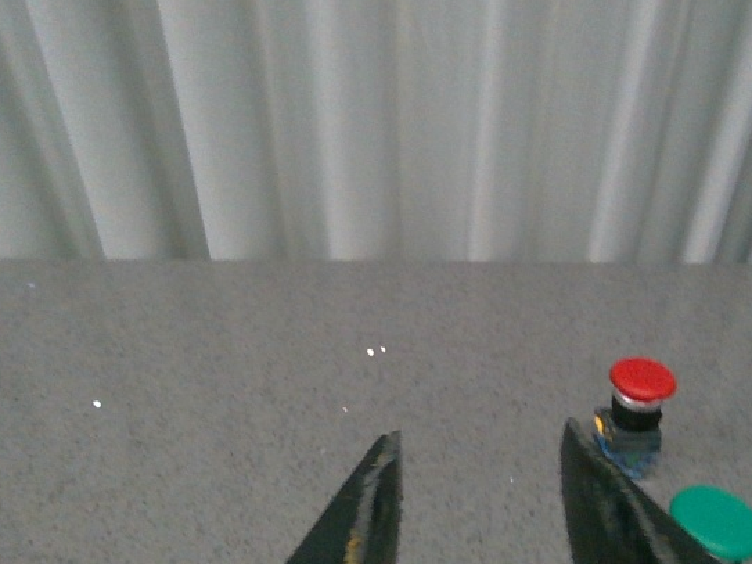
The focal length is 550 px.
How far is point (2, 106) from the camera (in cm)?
59.5
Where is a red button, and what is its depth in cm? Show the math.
Location: (641, 379)
Edges: (613, 365), (672, 394)
Apparent size = √((672 − 613)² + (394 − 365)²) = 66 px
Real size ≈ 3.8 cm
Distance = focal length × real size / apparent size = 550 × 3.8 / 66 = 31.7 cm
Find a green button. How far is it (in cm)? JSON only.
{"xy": [709, 513], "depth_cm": 24.2}
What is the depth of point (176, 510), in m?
0.340
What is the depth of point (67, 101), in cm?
55.6
